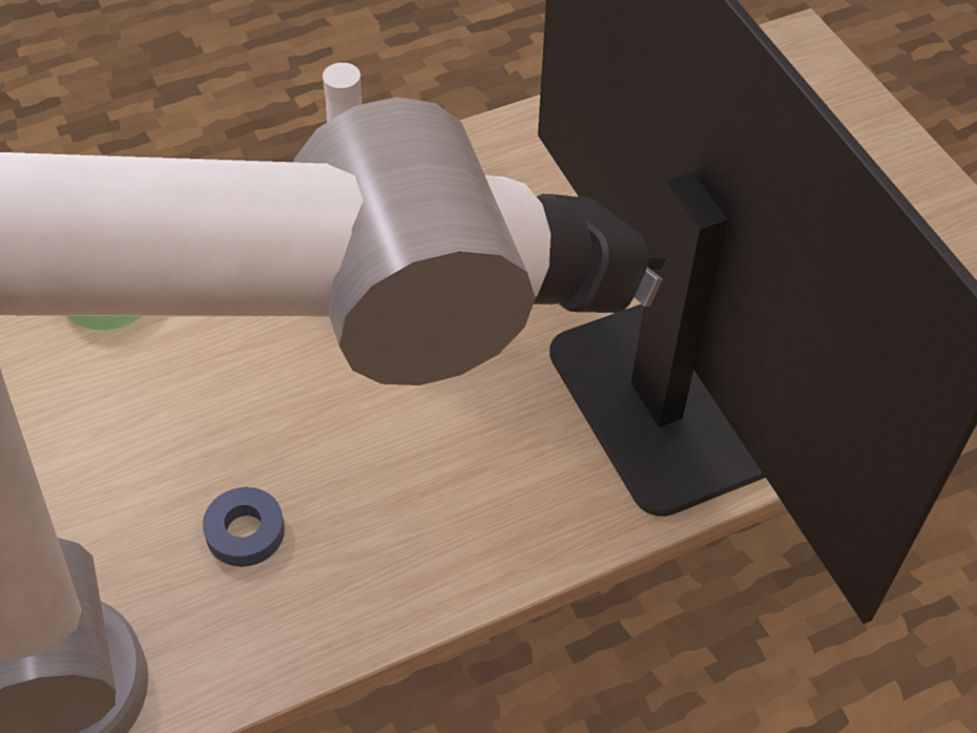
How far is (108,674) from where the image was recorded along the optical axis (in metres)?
1.020

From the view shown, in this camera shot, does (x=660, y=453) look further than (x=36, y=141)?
No

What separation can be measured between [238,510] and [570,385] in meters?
0.327

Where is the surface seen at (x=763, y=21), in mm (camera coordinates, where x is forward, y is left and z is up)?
(2717, -540, 677)

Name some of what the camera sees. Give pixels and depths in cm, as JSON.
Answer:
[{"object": "monitor", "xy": [757, 286], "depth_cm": 105.5}]

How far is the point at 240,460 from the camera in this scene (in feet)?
4.113

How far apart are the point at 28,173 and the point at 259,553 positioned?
558 mm

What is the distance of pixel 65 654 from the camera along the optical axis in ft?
3.253

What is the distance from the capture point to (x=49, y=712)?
40.05 inches

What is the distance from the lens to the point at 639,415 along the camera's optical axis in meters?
1.278

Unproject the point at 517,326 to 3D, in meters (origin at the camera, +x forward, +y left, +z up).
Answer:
(0.761, -0.016, 0.022)

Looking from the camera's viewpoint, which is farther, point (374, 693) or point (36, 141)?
point (36, 141)

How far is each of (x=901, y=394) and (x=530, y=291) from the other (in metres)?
0.311

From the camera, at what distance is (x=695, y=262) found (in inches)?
42.76

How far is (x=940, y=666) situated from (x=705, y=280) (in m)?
1.037

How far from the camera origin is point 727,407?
3.869ft

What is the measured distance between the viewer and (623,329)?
133.8 centimetres

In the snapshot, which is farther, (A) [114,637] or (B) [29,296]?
(A) [114,637]
